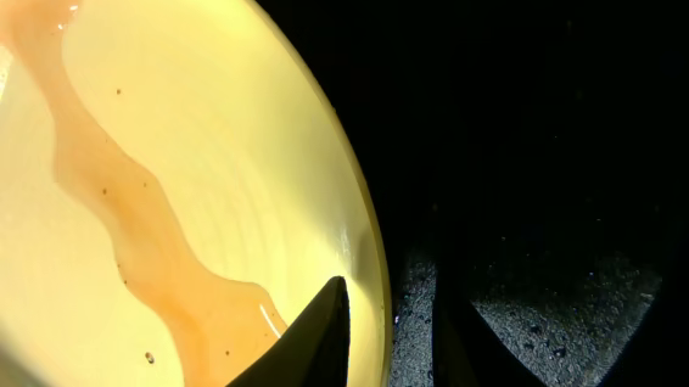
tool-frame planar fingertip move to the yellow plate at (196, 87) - left 5.1 cm; up 4.7 cm
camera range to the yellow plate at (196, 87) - 10.5 cm
